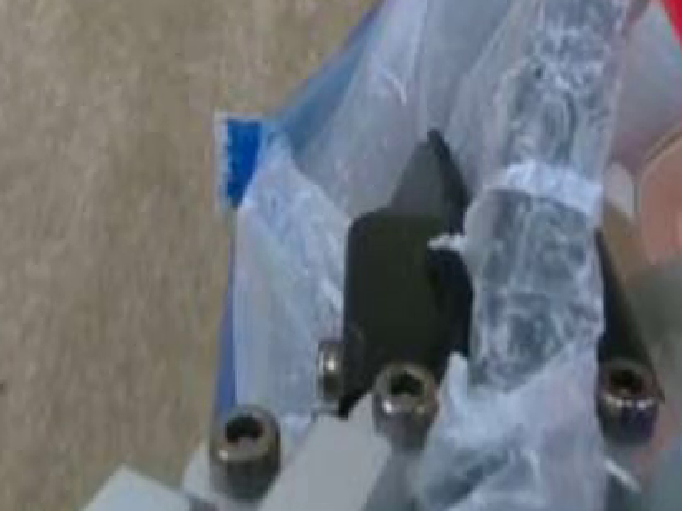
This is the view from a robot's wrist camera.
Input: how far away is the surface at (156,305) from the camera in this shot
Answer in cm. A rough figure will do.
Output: 44 cm.
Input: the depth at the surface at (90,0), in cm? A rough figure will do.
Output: 50 cm.
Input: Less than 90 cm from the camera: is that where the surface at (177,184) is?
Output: Yes.
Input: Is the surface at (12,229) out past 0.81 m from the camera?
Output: No.
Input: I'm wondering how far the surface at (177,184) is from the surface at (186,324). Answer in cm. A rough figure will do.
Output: 6 cm.
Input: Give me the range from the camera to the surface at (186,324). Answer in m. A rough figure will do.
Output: 0.44 m.
